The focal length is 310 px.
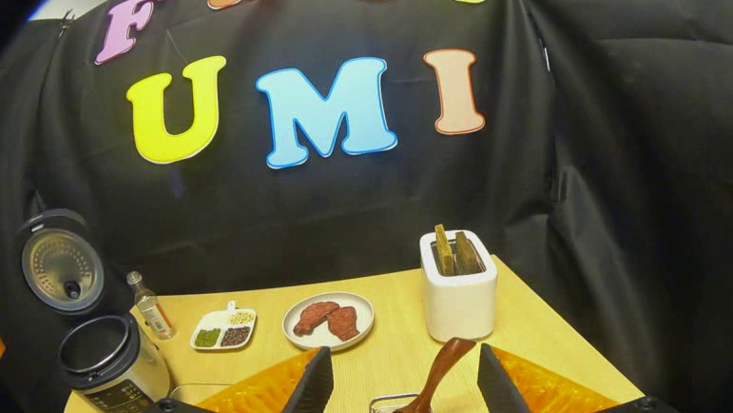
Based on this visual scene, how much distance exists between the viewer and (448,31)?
0.796m

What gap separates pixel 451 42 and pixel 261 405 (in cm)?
102.7

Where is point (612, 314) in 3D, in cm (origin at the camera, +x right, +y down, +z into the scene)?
(70.9, 35.2, 61.9)

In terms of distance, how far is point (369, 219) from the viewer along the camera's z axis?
2.850 feet

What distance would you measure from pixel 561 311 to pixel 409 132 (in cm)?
82.6

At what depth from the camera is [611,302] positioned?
0.635m

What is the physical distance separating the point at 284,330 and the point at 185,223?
18.59 inches

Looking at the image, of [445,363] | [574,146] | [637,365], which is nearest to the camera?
[445,363]

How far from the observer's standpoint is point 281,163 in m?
0.794

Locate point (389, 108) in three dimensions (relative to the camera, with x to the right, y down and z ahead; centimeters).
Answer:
(5.7, -31.0, 81.7)

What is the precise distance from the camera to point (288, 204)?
2.690 feet

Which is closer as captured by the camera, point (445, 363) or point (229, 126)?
point (445, 363)

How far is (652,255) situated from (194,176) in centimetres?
129.6

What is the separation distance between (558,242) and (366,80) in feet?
2.710

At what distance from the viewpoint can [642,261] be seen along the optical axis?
1.917ft

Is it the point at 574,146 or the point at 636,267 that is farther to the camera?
the point at 574,146

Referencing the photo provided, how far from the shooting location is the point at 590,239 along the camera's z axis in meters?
0.755

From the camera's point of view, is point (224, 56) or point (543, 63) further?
point (543, 63)

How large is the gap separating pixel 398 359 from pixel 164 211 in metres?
0.760

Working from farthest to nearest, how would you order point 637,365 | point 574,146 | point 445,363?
1. point 574,146
2. point 637,365
3. point 445,363

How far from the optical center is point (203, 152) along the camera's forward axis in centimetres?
74.0

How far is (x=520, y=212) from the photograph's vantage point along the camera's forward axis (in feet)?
3.052

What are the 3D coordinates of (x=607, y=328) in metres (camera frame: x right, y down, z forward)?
(0.695, 0.402, 0.617)
